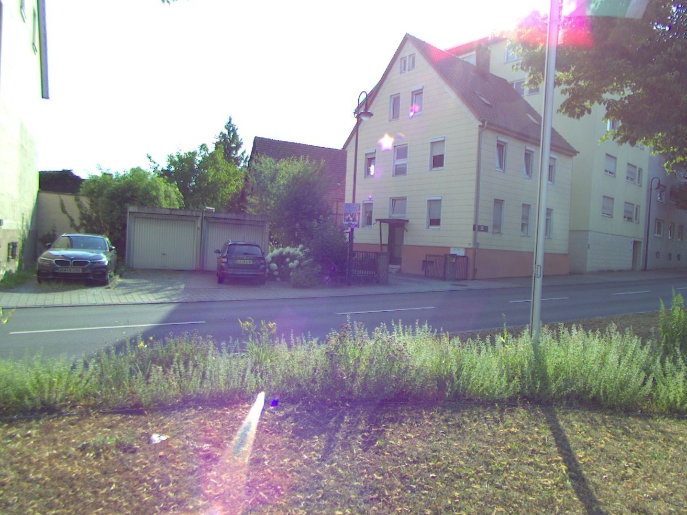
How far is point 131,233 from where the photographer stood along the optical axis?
64.1ft

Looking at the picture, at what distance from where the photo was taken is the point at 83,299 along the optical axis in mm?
11397

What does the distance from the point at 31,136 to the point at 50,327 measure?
14.3 meters

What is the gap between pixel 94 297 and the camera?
11767 millimetres

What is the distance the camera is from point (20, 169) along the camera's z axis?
643 inches

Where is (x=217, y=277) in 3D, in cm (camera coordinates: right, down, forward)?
(-433, 65, 1619)

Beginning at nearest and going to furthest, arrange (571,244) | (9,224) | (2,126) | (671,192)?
(2,126) → (9,224) → (571,244) → (671,192)

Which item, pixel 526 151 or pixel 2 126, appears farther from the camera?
pixel 526 151

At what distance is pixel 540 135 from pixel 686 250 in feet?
173

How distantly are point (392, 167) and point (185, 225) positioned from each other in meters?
11.5

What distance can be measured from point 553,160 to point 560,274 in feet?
20.3

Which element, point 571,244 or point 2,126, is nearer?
point 2,126

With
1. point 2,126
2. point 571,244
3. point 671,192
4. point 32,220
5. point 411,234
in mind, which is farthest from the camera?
point 671,192

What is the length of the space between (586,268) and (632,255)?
9156mm

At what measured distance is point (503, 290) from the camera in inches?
661

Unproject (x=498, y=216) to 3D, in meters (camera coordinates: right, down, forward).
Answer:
(7.65, -1.93, 23.33)

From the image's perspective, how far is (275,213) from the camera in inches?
797

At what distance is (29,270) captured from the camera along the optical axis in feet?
51.3

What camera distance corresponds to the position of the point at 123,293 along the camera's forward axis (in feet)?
40.5

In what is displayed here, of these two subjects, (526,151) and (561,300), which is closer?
(561,300)

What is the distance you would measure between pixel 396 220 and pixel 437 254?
350cm

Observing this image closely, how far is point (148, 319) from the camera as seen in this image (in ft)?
29.0

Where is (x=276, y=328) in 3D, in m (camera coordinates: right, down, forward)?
(-1.18, 1.19, 8.23)
